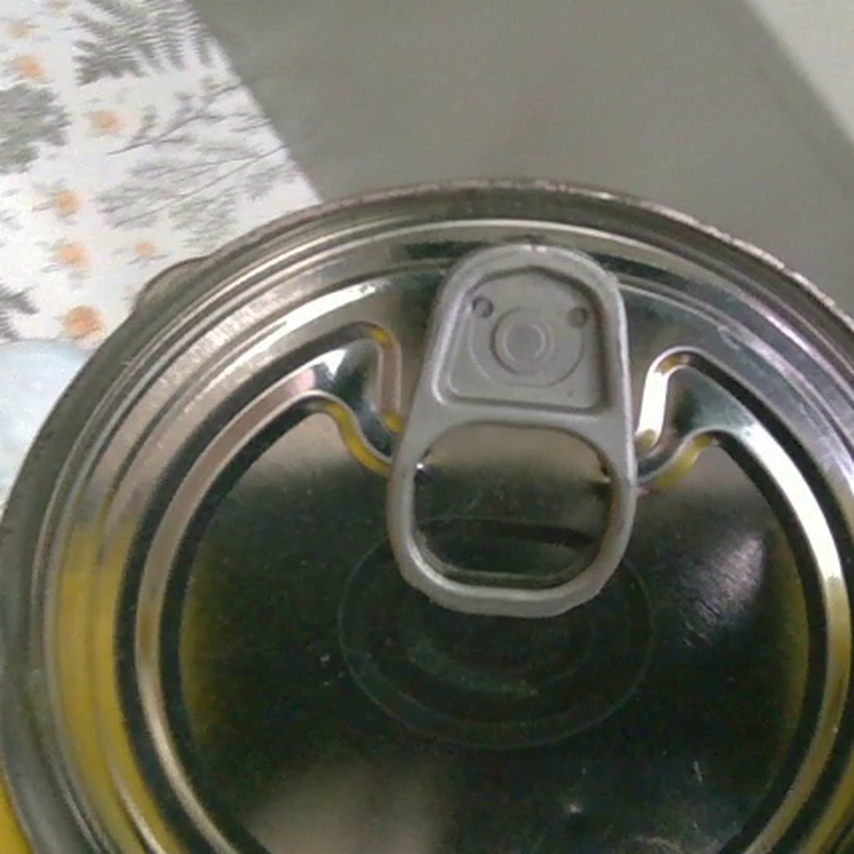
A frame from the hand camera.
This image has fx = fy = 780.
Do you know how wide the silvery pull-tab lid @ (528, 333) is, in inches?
0.8
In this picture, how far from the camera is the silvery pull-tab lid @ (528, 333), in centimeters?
7.4
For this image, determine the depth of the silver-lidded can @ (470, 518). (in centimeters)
7.4
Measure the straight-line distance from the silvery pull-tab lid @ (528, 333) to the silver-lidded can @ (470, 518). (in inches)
0.7
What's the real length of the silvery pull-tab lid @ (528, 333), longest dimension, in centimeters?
3.5
